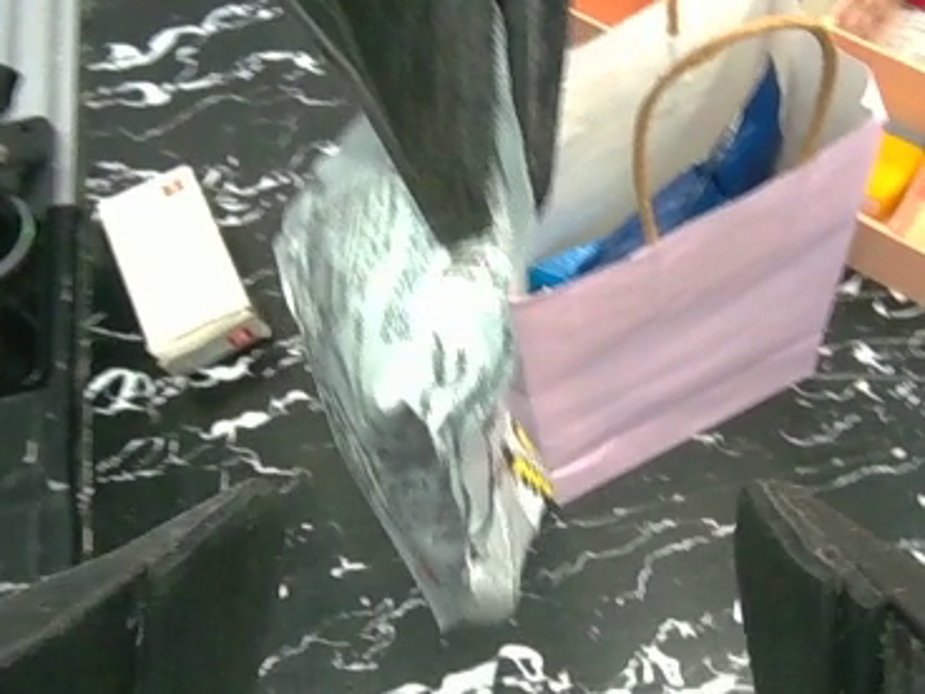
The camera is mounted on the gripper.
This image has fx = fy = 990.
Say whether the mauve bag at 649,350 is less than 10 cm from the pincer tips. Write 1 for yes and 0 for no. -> 0
